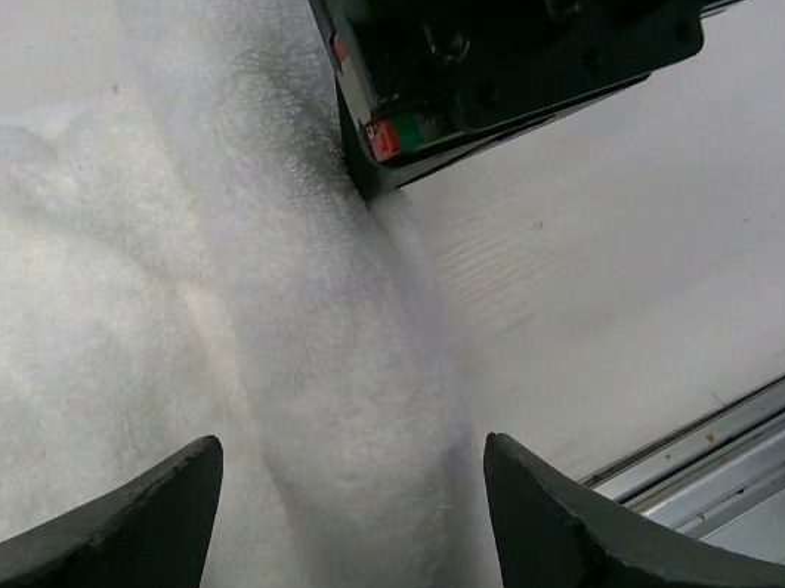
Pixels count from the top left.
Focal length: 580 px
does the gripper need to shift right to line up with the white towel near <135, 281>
no
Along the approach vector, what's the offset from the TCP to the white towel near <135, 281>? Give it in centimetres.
6.3 centimetres
